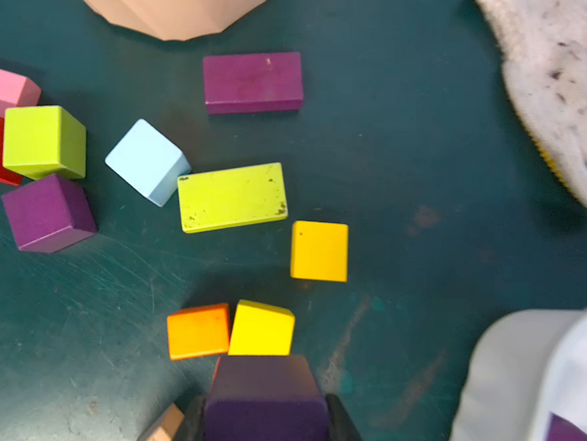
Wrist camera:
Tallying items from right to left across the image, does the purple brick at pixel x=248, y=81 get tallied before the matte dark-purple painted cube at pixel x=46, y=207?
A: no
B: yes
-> B
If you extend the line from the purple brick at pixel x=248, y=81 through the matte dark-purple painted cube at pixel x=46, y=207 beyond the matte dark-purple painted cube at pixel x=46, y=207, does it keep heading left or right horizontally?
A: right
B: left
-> B
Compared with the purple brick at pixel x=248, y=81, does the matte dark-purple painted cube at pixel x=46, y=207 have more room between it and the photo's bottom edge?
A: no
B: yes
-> A
